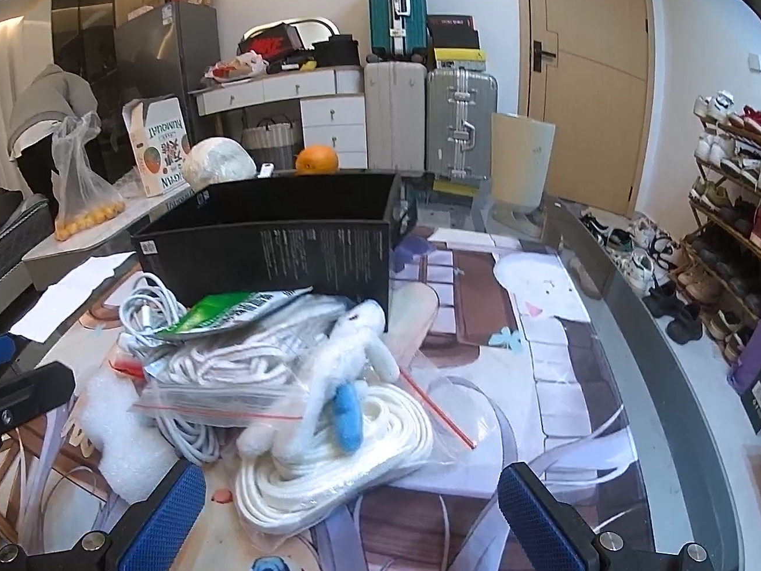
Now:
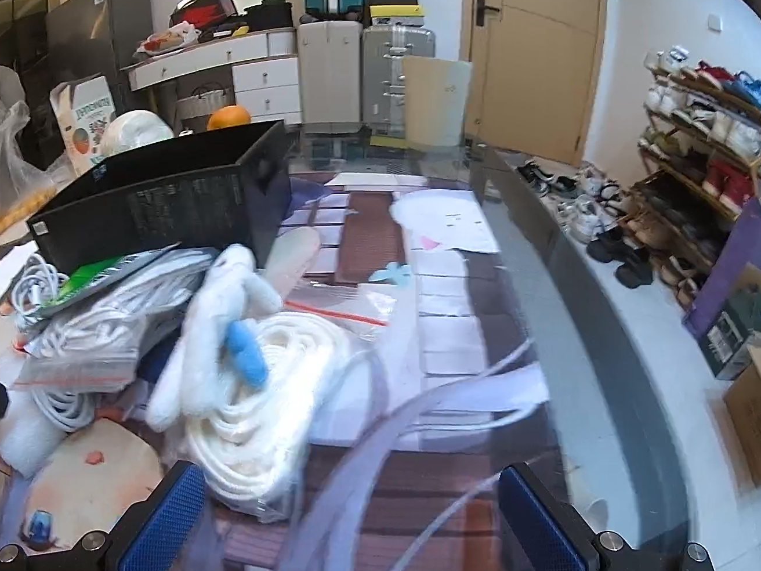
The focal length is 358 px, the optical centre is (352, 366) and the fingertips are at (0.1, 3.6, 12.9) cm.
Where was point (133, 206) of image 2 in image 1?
[266, 244]
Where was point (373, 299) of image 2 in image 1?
[495, 363]
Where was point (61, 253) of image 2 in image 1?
[171, 277]
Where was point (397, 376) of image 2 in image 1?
[522, 436]
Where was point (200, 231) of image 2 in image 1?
[335, 279]
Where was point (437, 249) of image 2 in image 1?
[541, 316]
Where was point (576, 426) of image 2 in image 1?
[654, 482]
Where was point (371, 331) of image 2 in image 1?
[497, 393]
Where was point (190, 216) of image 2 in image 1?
[327, 263]
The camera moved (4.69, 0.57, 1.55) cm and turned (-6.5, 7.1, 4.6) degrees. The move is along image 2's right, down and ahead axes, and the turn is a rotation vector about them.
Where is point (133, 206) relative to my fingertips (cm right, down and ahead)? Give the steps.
Same point in image 1: (266, 244)
Lens distortion: too large to triangulate
Depth ≈ 16.3 cm
Right of the camera ≈ -12.7 cm
Down from the camera ≈ -9.3 cm
From the fingertips = (right, down, depth) − fingertips = (-12.7, -9.3, 16.3) − (0.1, 3.6, 12.9) = (-12.8, -12.9, 3.4) cm
Between the fingers? no
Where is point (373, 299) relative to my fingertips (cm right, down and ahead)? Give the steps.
Same point in image 1: (495, 363)
Lens distortion: too large to triangulate
Depth ≈ 19.3 cm
Right of the camera = (x − centre x) × depth ÷ focal length = (373 − 352) × 19.3 ÷ 358 = 1.1 cm
Down from the camera = (y − centre y) × depth ÷ focal length = (299 − 366) × 19.3 ÷ 358 = -3.6 cm
From the fingertips = (right, down, depth) − fingertips = (1.1, -3.6, 19.3) − (0.1, 3.6, 12.9) = (1.0, -7.2, 6.4) cm
Between the fingers? no
